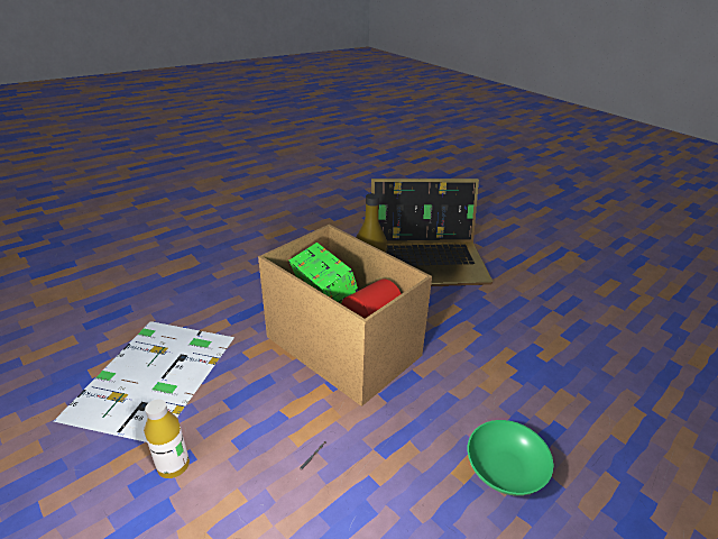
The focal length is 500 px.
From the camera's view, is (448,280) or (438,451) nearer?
(438,451)

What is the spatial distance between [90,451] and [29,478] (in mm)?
89

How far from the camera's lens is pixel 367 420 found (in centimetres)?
97.2

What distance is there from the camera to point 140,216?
1.63 m

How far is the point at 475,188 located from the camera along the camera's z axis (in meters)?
1.46

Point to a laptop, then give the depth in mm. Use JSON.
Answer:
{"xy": [432, 227], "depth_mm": 1498}

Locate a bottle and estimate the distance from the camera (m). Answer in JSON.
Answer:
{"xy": [165, 440], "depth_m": 0.821}

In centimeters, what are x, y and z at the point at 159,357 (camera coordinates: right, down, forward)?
(-42.6, 18.9, 111.1)

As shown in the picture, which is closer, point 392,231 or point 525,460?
point 525,460

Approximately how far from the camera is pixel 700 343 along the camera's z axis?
45.99 inches

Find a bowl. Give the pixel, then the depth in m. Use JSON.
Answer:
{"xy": [509, 457], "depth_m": 0.897}

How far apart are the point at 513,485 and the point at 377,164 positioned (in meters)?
1.46

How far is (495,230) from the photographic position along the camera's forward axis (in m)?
1.61

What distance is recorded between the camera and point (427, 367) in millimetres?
1091

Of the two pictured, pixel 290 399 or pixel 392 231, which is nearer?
pixel 290 399

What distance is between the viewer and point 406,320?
0.99 meters

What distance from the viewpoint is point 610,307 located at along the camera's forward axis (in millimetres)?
1283

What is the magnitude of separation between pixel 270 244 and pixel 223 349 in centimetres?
45.5

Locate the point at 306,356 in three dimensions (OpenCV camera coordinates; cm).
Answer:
(-11.0, 18.6, 107.5)

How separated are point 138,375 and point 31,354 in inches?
9.68
